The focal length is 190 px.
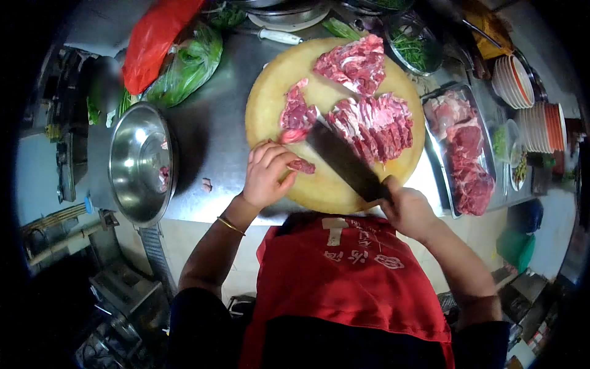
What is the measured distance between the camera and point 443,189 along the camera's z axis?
1.409 feet

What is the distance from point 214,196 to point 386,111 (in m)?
0.472

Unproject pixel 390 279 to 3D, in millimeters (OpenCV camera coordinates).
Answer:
(107, 120, 196)

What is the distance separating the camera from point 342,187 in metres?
0.400

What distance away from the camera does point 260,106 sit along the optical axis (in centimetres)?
38.0

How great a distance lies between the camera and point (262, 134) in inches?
15.12

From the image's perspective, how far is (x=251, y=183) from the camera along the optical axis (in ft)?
1.161

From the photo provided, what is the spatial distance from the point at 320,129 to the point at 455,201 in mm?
427

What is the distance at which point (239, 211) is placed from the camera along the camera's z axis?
346mm

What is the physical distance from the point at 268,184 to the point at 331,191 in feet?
0.441

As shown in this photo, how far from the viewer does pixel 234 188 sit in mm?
462

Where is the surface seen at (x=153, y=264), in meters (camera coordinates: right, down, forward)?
(-1.491, 0.802, 1.287)

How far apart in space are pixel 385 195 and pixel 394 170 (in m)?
0.107

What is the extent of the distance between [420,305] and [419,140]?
0.358 metres

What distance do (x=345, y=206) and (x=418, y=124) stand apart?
0.263 meters

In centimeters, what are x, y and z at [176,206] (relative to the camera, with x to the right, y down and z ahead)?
(-39.7, 7.2, 48.2)

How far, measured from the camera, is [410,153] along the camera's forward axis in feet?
1.257

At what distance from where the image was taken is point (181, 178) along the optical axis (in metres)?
0.459
